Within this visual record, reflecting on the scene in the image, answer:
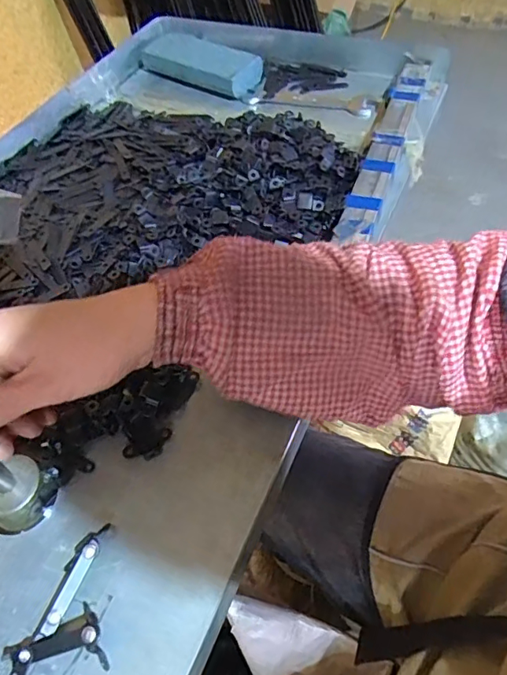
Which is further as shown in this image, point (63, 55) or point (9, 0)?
point (63, 55)

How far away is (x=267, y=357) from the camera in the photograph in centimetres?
29.5

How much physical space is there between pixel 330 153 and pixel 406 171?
7.7cm

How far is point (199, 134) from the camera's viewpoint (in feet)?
1.74

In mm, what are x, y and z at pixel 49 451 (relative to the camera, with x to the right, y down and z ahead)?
(-138, 77, 334)

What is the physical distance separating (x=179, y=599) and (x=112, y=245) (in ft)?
0.96

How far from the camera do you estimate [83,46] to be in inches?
53.57

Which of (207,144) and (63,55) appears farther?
(63,55)

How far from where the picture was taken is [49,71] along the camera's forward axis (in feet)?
4.45

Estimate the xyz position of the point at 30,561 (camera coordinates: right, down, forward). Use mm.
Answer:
(-137, 137, 302)

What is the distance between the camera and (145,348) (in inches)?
11.11

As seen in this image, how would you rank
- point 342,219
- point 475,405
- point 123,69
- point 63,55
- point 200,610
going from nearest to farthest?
point 200,610, point 475,405, point 342,219, point 123,69, point 63,55

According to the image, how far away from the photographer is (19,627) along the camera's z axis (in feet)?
0.92

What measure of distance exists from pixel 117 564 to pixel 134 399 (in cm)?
10.6

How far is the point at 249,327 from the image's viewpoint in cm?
28.8

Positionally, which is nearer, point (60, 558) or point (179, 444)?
point (60, 558)

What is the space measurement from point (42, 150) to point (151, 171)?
0.14 m

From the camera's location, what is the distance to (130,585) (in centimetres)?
28.8

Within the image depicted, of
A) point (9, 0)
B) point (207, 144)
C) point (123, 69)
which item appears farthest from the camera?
point (9, 0)

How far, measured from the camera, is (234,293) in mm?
285

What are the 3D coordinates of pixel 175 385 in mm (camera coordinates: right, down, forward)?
(-56, 35, 357)

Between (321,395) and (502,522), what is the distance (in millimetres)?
246

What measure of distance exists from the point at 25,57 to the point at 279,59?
0.98 m
